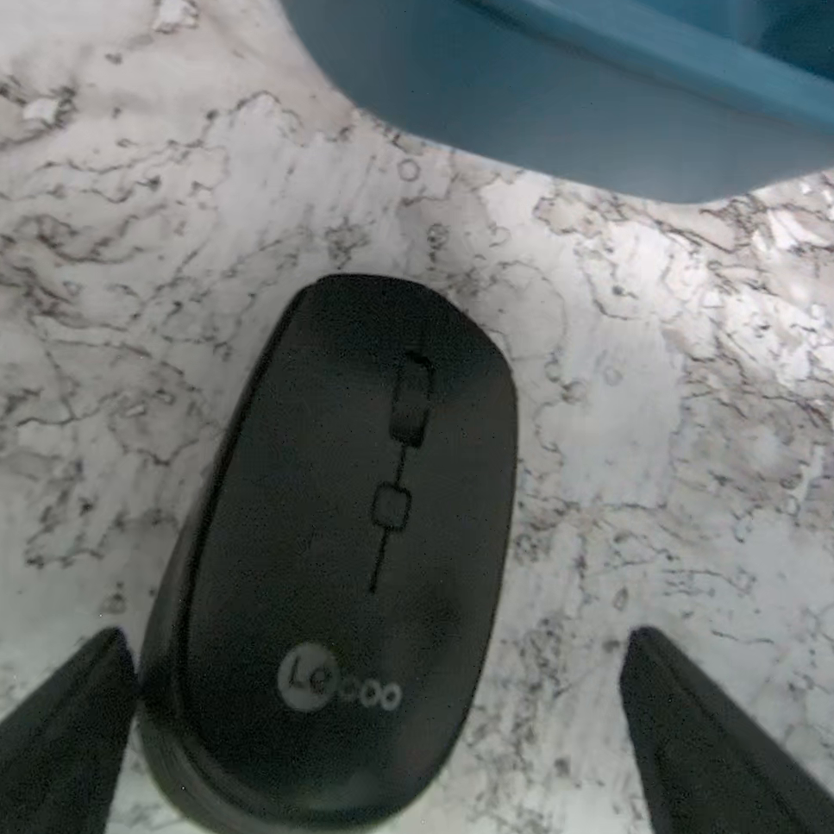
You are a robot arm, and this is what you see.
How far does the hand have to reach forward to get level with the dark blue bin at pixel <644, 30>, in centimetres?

About 2.6 centimetres along the axis.

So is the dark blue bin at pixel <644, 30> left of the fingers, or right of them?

Right, no doubt.

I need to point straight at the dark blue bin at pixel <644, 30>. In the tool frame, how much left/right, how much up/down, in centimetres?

It's 3.4 centimetres right and 8.8 centimetres up in the gripper's frame.

